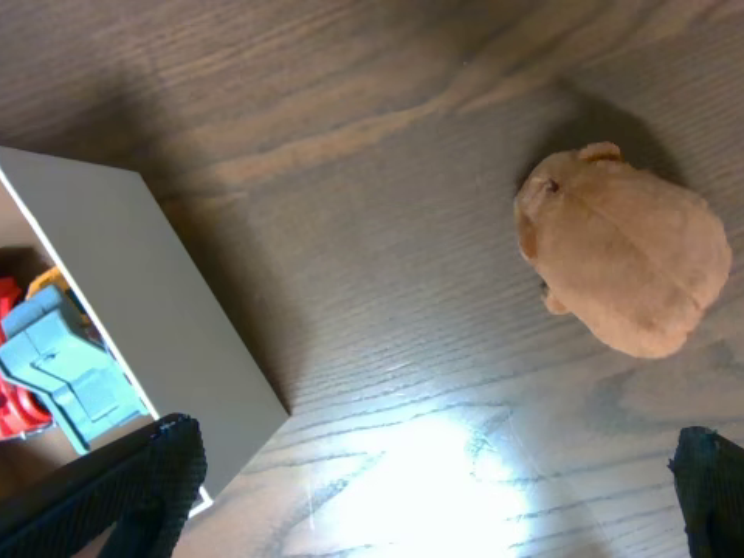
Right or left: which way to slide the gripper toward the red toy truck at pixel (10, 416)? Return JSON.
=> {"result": "left"}
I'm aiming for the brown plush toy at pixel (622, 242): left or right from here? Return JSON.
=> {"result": "right"}
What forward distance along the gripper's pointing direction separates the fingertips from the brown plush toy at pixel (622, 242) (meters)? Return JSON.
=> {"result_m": 0.14}
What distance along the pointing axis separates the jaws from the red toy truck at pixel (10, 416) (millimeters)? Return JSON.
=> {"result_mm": 137}
